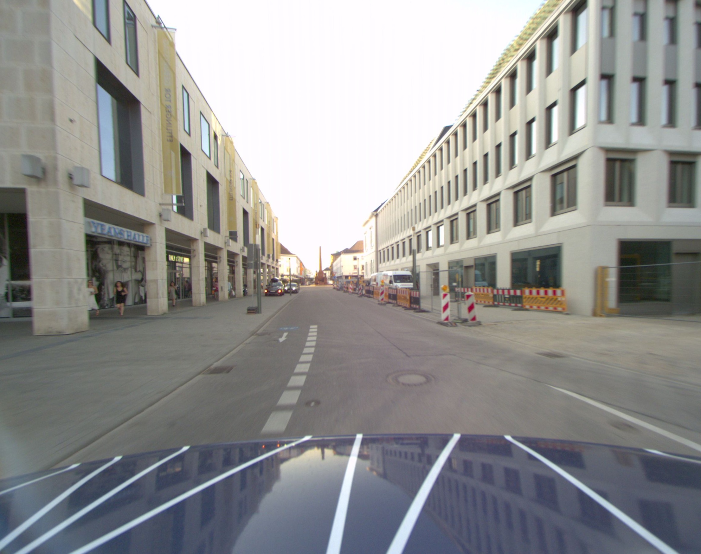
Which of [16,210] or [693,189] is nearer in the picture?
[16,210]

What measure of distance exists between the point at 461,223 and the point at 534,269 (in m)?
23.4

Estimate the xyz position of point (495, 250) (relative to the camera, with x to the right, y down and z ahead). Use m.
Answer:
(8.69, -1.52, 16.93)

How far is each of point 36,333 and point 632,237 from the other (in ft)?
67.0

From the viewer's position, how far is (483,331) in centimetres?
922

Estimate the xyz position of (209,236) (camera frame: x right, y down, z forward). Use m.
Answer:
(-9.61, -2.70, 20.28)

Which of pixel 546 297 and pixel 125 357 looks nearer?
pixel 125 357

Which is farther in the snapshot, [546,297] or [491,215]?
[491,215]

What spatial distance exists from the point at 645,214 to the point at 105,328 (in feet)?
69.2

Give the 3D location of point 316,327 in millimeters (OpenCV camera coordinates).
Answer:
(-1241, 1895, 10730)

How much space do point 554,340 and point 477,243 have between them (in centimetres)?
1245

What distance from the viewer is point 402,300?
16.2m

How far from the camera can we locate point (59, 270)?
8633 mm

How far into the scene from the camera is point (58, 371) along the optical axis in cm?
575

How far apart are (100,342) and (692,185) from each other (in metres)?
22.4

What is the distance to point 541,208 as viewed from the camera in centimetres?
1346

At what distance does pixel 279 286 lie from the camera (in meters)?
32.2

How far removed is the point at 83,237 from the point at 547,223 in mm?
18240

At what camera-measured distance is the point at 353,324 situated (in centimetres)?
1103

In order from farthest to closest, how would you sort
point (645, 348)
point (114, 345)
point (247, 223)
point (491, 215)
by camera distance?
point (247, 223) → point (491, 215) → point (114, 345) → point (645, 348)

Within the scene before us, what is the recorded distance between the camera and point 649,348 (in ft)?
21.4

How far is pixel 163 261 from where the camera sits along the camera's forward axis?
14275 mm

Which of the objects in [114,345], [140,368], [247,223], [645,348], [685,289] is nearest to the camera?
[140,368]
